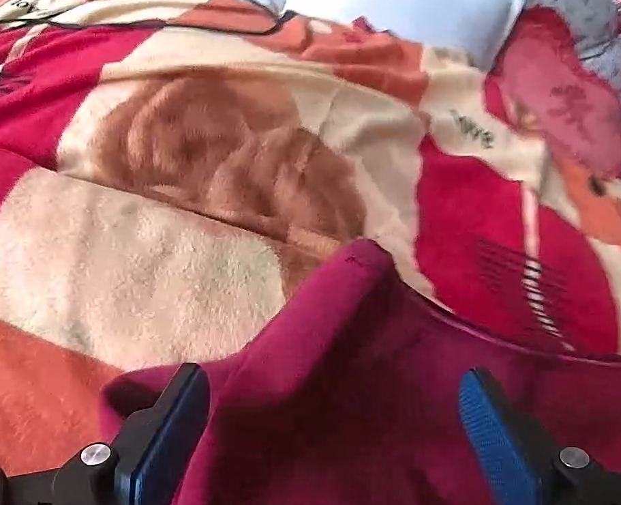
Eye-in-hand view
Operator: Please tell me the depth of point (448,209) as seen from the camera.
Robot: That's 13.4 inches.
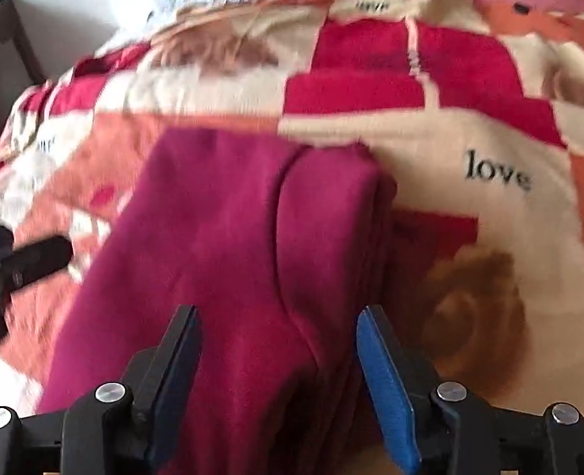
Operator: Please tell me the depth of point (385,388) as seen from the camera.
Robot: That's 3.5 inches.
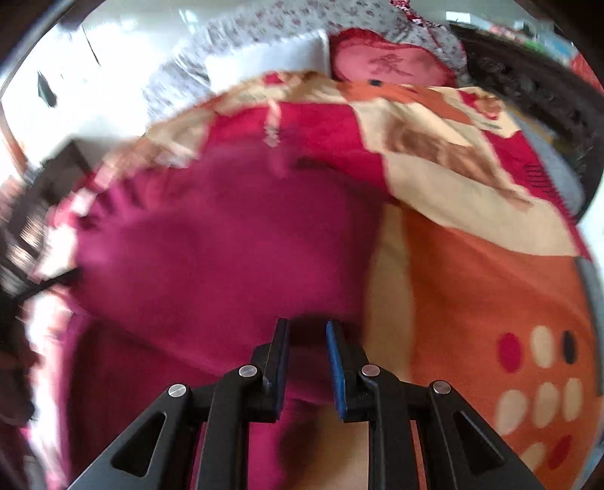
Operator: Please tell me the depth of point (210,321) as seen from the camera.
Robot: That's 5.5 inches.
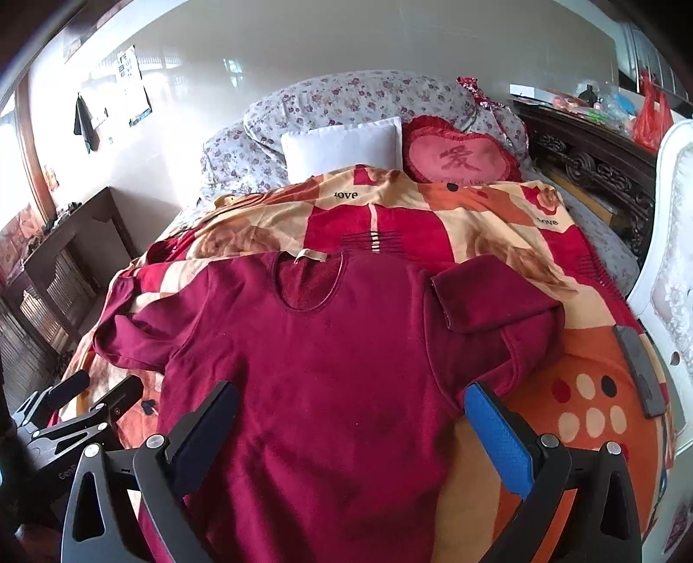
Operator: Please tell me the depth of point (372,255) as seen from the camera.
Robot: That's 13.6 inches.
